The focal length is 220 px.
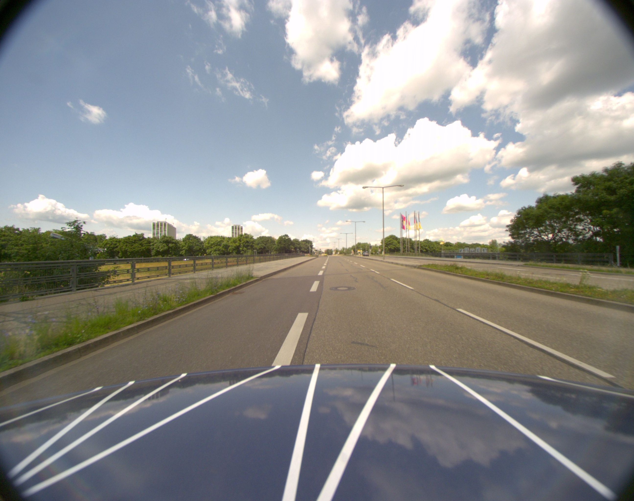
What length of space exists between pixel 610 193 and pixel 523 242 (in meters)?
11.2

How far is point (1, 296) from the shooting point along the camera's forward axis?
591cm

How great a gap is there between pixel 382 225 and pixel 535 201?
1694cm

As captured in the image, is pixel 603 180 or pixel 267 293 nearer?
pixel 267 293

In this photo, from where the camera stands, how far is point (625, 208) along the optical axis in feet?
53.4

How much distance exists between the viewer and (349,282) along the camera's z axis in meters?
11.0

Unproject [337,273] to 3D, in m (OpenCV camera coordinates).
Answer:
(1.30, 1.45, 15.38)

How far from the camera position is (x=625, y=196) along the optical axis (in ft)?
52.6

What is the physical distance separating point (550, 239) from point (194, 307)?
39.6m

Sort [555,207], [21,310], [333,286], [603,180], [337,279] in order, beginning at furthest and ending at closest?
[555,207], [603,180], [337,279], [333,286], [21,310]

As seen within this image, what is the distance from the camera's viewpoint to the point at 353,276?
1364 centimetres

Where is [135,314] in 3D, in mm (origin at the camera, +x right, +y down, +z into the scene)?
(-4213, 1423, 5120)

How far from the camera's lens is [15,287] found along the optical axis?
6.02 metres

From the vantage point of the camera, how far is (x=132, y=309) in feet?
17.9

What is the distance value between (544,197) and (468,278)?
24.9 metres

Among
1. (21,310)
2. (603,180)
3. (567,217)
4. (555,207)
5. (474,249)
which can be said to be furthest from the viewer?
(474,249)

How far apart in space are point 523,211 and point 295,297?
31586 millimetres

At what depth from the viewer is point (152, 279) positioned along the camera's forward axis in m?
10.6

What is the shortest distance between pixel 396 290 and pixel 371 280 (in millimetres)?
2901

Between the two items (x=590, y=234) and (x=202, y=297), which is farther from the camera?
(x=590, y=234)

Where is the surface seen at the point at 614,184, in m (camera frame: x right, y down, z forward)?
(22.81, -5.25, 17.14)

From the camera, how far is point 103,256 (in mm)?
10515

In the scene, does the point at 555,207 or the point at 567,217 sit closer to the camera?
the point at 555,207
